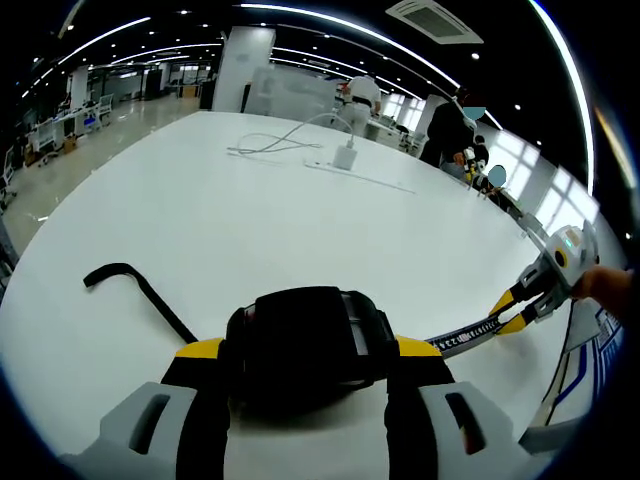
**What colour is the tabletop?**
The tabletop is white.

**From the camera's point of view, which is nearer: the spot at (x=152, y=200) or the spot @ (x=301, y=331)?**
spot @ (x=301, y=331)

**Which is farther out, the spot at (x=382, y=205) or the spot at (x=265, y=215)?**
spot at (x=382, y=205)

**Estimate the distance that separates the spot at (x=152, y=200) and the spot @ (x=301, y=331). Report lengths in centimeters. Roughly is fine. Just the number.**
27

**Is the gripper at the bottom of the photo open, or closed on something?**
Closed on a black object

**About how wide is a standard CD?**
A standard CD is about 12 centimetres across.

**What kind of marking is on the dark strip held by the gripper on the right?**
White printed lettering

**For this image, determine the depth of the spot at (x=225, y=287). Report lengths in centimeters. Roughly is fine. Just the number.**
17

